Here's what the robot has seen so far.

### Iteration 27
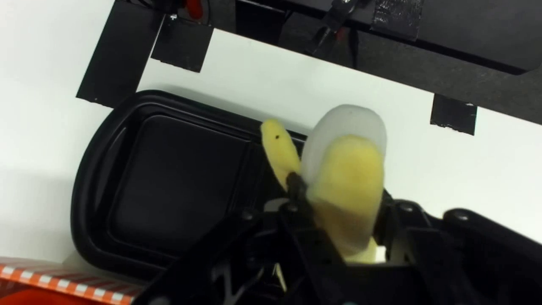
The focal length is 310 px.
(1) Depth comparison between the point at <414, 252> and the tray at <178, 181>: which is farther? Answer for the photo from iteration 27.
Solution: The tray at <178, 181>.

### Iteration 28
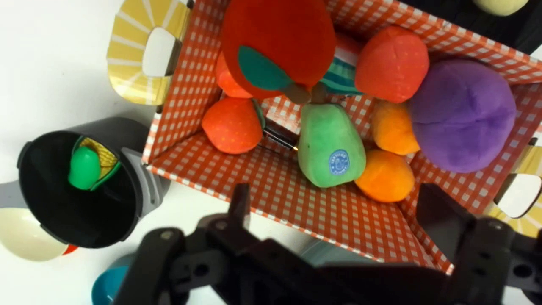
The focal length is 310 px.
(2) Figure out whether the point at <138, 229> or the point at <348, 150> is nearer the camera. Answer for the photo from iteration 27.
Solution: The point at <348, 150>.
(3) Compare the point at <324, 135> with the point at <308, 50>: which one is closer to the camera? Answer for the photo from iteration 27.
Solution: The point at <324, 135>.

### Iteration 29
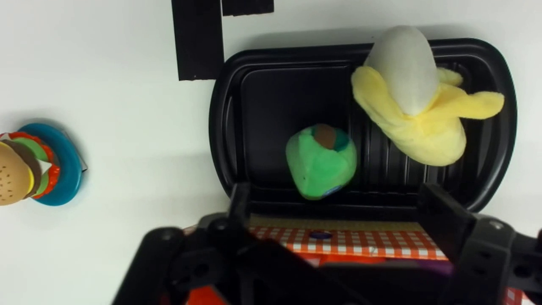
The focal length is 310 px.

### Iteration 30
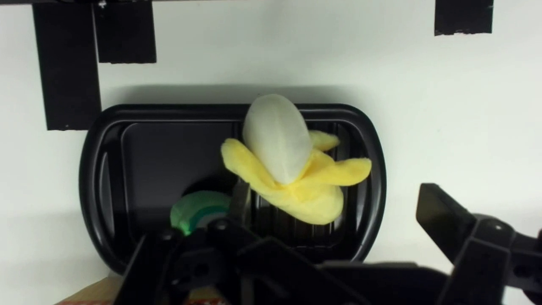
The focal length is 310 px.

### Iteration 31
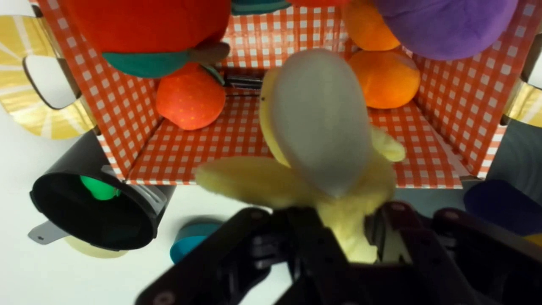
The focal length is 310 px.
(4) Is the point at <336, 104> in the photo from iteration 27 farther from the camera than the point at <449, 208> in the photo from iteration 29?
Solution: Yes.

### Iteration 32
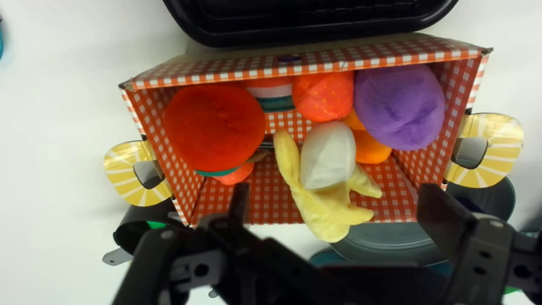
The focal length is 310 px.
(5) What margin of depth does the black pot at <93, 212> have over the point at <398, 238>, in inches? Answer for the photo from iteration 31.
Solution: 9.3 inches.
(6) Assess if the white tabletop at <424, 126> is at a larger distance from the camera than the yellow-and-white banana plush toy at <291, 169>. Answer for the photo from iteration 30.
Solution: Yes.
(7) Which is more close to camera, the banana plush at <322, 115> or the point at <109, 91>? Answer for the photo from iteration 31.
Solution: The banana plush at <322, 115>.
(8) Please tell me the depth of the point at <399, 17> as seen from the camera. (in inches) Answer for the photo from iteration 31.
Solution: 6.4 inches.
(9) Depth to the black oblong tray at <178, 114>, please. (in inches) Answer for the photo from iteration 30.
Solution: 9.6 inches.
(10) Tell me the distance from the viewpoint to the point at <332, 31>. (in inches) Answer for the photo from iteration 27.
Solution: 11.2 inches.
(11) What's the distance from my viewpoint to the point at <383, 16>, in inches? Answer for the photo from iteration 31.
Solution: 6.9 inches.
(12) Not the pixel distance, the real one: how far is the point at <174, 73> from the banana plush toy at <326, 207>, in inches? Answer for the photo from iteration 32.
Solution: 6.3 inches.
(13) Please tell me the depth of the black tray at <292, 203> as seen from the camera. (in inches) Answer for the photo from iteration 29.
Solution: 11.5 inches.
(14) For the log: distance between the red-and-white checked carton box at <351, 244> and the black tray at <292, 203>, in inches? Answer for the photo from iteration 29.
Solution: 3.3 inches.
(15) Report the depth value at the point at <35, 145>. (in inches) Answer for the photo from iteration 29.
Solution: 13.1 inches.
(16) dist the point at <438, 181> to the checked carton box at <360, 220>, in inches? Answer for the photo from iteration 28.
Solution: 3.3 inches.
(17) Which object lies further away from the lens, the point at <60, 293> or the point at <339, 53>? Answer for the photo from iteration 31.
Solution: The point at <60, 293>.
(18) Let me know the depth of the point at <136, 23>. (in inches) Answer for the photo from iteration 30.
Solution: 10.2 inches.
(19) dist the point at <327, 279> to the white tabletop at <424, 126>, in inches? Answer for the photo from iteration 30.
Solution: 9.6 inches.
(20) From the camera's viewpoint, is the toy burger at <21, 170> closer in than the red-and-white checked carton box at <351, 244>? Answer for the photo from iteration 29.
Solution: No.
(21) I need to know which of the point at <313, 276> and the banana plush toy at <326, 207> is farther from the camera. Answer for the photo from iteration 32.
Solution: The banana plush toy at <326, 207>.
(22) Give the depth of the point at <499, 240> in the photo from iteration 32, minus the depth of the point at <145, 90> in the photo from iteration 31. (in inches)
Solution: -5.9 inches.
